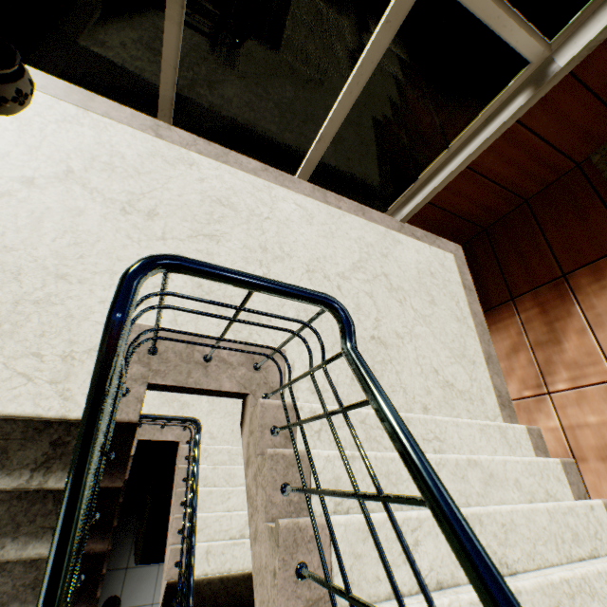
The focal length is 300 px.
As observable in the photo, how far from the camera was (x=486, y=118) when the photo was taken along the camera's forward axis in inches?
108

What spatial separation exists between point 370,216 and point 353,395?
6.70 feet

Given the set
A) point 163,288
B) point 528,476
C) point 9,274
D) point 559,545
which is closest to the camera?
point 163,288

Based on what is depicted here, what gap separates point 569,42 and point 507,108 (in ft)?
1.60

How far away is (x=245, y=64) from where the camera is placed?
7.87ft

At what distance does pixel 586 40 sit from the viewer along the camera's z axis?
2131 millimetres

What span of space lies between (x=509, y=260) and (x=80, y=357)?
399 cm

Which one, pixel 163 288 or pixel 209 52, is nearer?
pixel 163 288

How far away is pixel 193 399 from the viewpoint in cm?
499

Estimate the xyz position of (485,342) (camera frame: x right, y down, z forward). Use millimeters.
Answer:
(1979, 429, 3307)

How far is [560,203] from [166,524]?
6.21 meters

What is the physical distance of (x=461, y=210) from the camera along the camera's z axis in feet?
11.5

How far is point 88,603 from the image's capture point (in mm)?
1587

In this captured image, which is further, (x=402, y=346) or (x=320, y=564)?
(x=402, y=346)

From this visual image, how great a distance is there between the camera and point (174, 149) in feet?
8.34

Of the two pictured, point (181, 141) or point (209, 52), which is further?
point (181, 141)

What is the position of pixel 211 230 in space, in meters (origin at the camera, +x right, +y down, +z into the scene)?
(-0.71, -0.56, 2.34)

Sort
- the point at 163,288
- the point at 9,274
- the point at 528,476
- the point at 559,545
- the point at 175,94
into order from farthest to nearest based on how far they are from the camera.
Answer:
the point at 175,94 → the point at 528,476 → the point at 559,545 → the point at 9,274 → the point at 163,288

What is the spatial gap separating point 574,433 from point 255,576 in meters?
2.79

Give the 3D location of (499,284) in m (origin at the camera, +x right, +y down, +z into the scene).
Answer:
(2.22, -0.22, 3.44)

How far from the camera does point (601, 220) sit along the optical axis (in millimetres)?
2709

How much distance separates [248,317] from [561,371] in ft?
9.26

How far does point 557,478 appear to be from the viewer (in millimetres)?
2328
